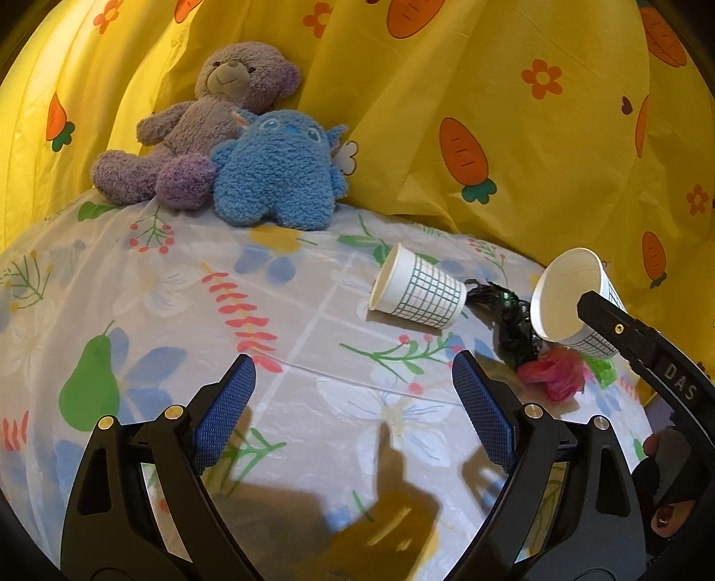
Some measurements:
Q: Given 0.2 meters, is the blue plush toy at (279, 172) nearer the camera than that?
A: no
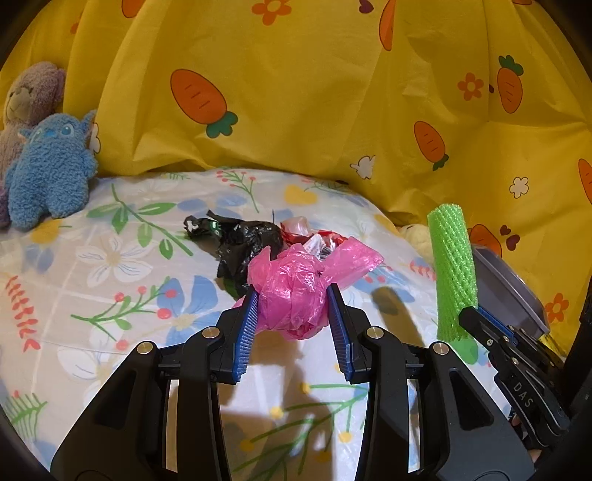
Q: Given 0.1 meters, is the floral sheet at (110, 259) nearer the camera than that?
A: no
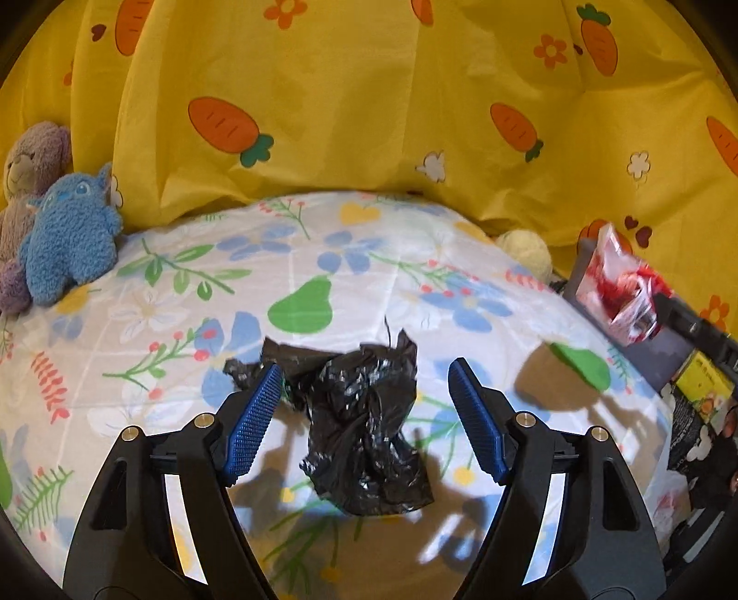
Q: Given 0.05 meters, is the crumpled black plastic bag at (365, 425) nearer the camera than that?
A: no
